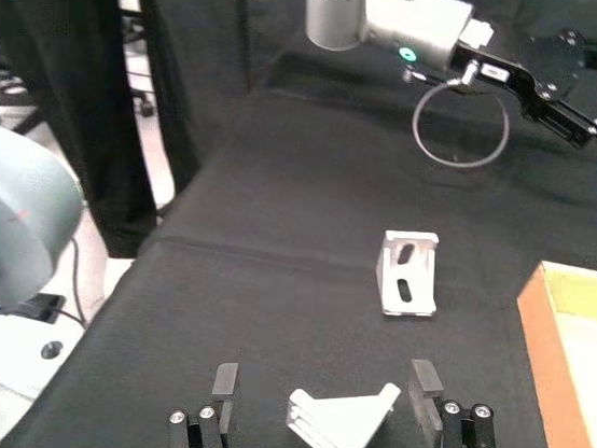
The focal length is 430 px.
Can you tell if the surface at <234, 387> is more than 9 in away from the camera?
No
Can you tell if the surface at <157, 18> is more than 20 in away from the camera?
Yes
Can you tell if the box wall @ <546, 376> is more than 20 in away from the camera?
No
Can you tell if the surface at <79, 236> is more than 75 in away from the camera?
No
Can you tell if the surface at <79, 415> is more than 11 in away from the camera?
No
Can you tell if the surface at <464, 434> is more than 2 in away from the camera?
Yes
